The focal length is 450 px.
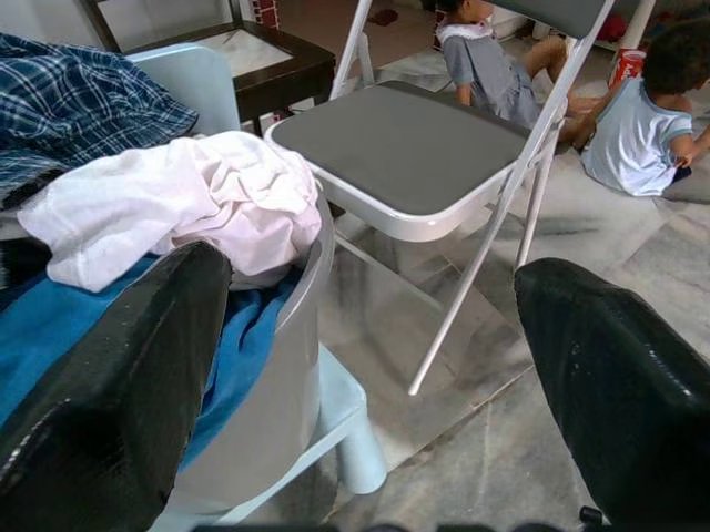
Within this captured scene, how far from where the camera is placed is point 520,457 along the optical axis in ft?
2.64

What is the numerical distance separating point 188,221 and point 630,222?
4.086 ft

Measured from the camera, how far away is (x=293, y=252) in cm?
32.5

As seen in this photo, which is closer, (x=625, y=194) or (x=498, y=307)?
(x=498, y=307)

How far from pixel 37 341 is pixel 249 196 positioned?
0.463 ft

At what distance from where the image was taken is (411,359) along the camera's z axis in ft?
3.08

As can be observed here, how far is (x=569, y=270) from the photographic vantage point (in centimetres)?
8.8

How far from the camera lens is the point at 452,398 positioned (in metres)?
0.88

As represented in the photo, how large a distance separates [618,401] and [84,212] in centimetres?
26.2

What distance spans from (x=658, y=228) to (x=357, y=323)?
833 mm

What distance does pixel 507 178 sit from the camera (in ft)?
2.35

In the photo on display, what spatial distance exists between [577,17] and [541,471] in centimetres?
72.4

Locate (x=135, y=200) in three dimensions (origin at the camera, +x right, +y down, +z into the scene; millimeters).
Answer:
(-122, -35, 251)

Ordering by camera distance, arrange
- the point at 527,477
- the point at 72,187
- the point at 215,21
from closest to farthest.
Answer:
the point at 72,187, the point at 527,477, the point at 215,21

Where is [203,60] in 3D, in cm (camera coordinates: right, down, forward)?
(-16.9, -22.6, 50.3)

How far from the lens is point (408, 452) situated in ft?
2.68

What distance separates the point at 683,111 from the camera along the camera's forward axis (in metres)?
1.14

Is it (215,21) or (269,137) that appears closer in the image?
(269,137)

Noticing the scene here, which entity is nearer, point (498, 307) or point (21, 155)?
point (21, 155)

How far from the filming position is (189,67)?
499 mm

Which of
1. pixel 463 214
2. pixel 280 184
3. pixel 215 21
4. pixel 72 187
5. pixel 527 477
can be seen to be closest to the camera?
pixel 72 187

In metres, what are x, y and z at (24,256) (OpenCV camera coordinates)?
(-0.187, -0.003, 0.256)

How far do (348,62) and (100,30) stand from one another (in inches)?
22.84
